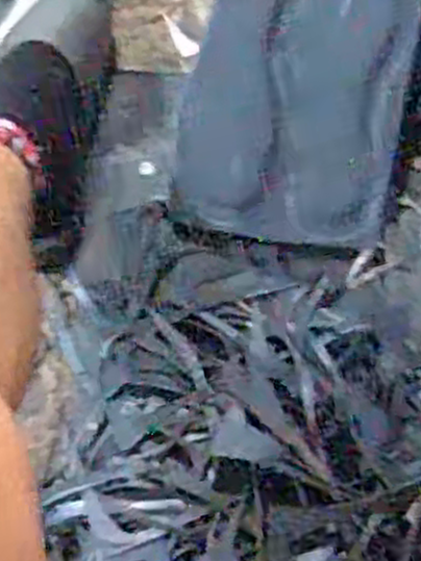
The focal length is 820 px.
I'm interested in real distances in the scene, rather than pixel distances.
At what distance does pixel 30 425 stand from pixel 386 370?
0.265 meters

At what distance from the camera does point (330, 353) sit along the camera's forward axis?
0.588m

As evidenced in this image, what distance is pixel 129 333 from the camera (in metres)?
0.610

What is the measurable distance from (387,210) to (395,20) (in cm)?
14.8

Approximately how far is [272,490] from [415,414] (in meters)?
0.130

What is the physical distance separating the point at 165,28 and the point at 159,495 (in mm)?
407

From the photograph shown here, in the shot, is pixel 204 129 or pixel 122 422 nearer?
pixel 122 422

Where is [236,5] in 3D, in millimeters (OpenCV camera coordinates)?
(20, -226, 688)

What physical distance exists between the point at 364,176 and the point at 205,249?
0.439ft

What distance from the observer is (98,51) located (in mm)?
676

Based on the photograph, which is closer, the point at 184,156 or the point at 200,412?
the point at 200,412

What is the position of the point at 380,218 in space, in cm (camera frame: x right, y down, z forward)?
(12.9, -4.7, 63.2)

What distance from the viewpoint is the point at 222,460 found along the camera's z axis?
54.1cm

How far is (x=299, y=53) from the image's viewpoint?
0.671 meters

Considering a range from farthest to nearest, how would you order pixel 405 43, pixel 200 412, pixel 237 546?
pixel 405 43
pixel 200 412
pixel 237 546

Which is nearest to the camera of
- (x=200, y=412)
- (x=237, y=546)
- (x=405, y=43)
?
(x=237, y=546)

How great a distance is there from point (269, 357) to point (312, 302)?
5.8 cm

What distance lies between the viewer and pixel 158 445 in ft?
1.837

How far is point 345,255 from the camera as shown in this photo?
63.2cm

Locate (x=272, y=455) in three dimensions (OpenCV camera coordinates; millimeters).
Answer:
(41, 116, 539)

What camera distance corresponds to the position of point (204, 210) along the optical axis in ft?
2.179

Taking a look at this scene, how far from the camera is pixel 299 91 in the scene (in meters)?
0.668
